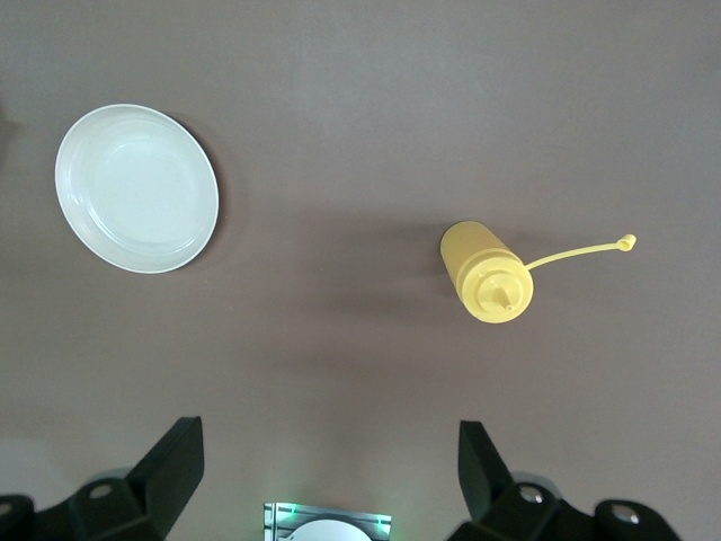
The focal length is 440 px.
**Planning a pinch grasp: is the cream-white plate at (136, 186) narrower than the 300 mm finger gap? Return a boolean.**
true

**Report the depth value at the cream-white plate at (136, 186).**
531 mm

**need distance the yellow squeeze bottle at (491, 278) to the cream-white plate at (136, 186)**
434 mm

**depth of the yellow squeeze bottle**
366 mm

